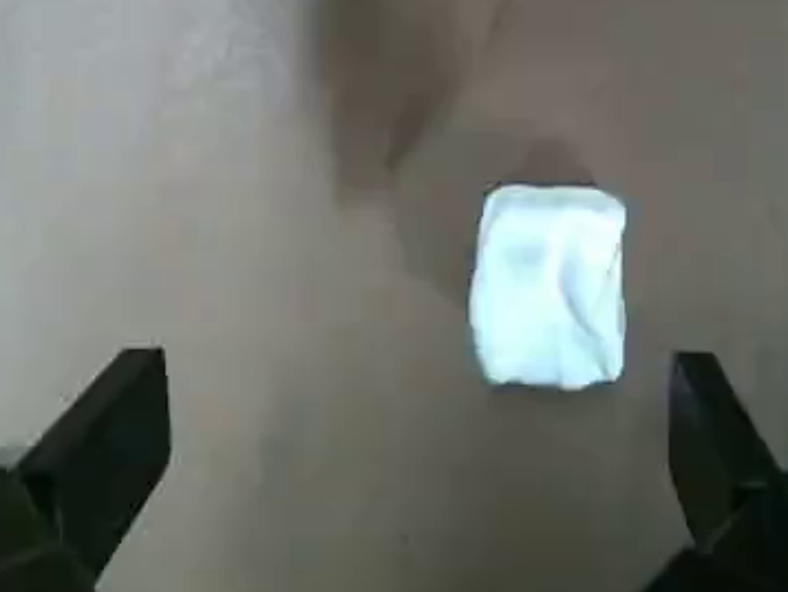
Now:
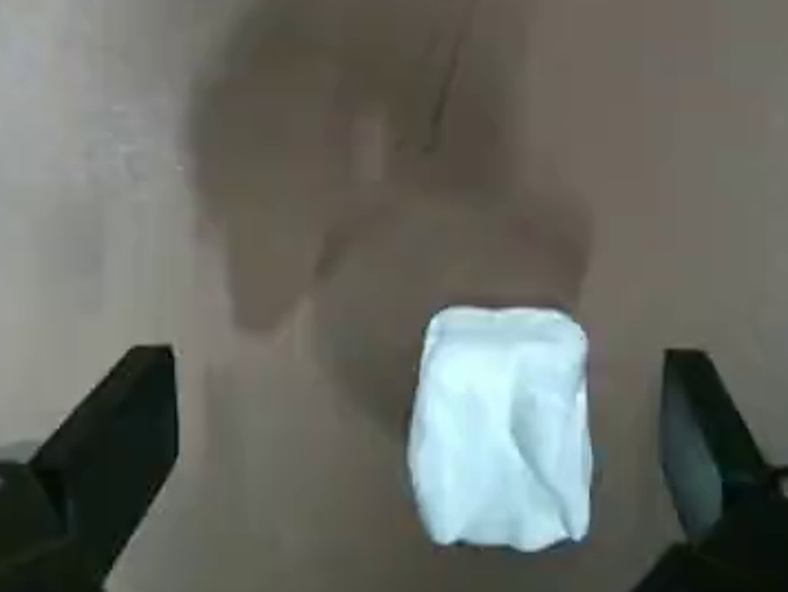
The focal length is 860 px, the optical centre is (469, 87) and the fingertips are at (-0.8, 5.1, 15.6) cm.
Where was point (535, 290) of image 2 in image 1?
[579, 168]
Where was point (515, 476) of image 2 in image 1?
[562, 325]
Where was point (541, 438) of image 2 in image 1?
[585, 294]
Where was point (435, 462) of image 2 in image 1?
[494, 311]
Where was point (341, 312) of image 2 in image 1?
[413, 188]
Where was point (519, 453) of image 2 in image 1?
[566, 306]
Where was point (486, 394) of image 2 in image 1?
[539, 255]
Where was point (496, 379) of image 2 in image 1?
[548, 240]
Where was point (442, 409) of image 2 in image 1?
[500, 268]
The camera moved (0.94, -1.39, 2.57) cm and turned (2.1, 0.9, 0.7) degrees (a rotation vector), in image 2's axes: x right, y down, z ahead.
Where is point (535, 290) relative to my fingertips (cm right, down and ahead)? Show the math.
Match in image 1: (579, 168)
Lens distortion: small
Without the rotation = (579, 168) rotated by (-2.1, -0.9, -0.7) degrees = (567, 198)
Disparity in y = 198 − 290 = -92 px
Pixels from centre = 198 − 87 = 111 px
Depth = (focal length × move down − pixels from centre × move ahead) ÷ disparity = (860 × (-1.39) − 111 × 2.57) ÷ (-92) = (-1195.4 − 285.27) ÷ (-92) = -1480.67 ÷ (-92) = 16.1 cm
Right of the camera = (x − centre x) × depth ÷ focal length = (535 − 469) × 16.1 ÷ 860 = 1.2 cm
Down from the camera = (y − centre y) × depth ÷ focal length = (290 − 87) × 16.1 ÷ 860 = 3.8 cm
From the fingertips = (right, down, depth) − fingertips = (1.2, 3.8, 16.1) − (-0.8, 5.1, 15.6) = (2.0, -1.3, 0.5) cm
Would closing now pinch that exact spot? maybe
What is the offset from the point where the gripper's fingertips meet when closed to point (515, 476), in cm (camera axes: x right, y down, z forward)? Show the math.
Match in image 1: (562, 325)
Lens distortion: small
Without the rotation = (562, 325) rotated by (-2.1, -0.9, -0.7) degrees = (552, 358)
Disparity in y = 358 − 476 = -118 px
Pixels from centre = 358 − 87 = 271 px
Depth = (focal length × move down − pixels from centre × move ahead) ÷ disparity = (860 × (-1.39) − 271 × 2.57) ÷ (-118) = (-1195.4 − 696.47) ÷ (-118) = -1891.87 ÷ (-118) = 16.0 cm
Right of the camera = (x − centre x) × depth ÷ focal length = (515 − 469) × 16.0 ÷ 860 = 0.9 cm
Down from the camera = (y − centre y) × depth ÷ focal length = (476 − 87) × 16.0 ÷ 860 = 7.2 cm
From the fingertips = (right, down, depth) − fingertips = (0.9, 7.2, 16.0) − (-0.8, 5.1, 15.6) = (1.7, 2.1, 0.4) cm
Would closing now pinch that exact spot? no
